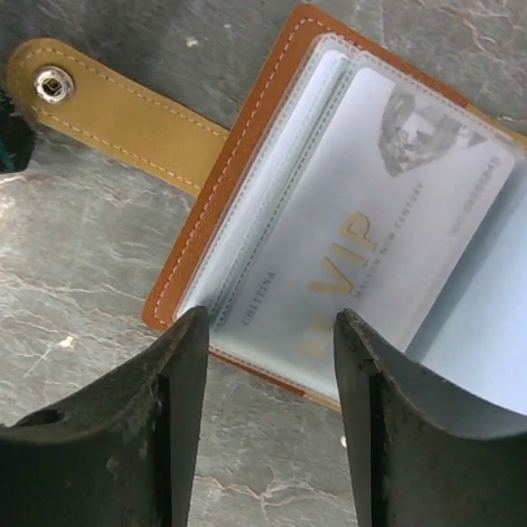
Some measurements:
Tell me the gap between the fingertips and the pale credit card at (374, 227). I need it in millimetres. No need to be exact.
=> 41 millimeters.
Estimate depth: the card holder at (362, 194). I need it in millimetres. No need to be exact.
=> 147 millimeters.
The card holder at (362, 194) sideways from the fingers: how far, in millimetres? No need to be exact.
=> Right: 27 millimeters.
